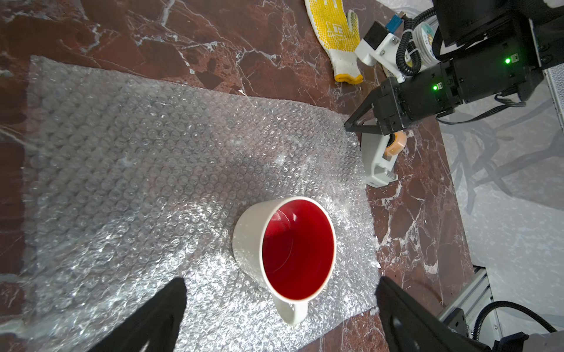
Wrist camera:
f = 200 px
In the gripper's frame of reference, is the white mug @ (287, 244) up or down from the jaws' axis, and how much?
3.9 inches down
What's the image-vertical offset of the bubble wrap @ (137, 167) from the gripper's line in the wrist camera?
0.3 inches up
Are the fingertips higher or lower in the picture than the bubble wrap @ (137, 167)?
lower
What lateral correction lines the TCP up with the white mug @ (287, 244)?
0.3 inches right
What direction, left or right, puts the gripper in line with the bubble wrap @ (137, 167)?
left
